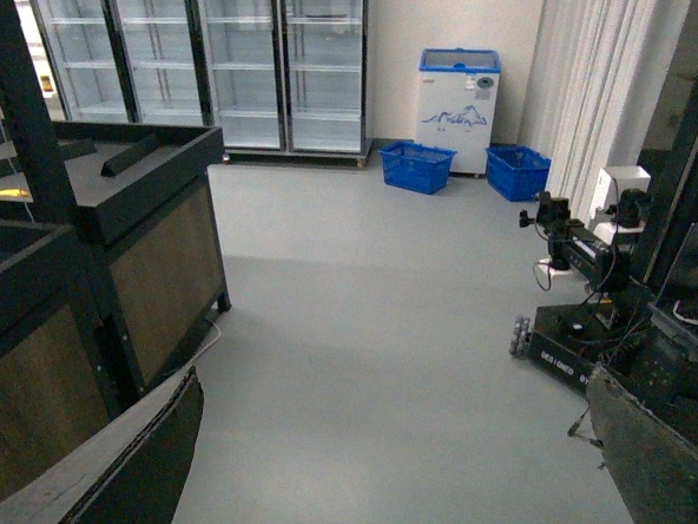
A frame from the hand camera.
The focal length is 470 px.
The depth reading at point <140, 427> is 3.0 in.
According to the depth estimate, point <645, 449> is 3.2 in from the camera.
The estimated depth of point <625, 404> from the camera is 3.4 in.
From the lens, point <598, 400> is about 3.8 in away.
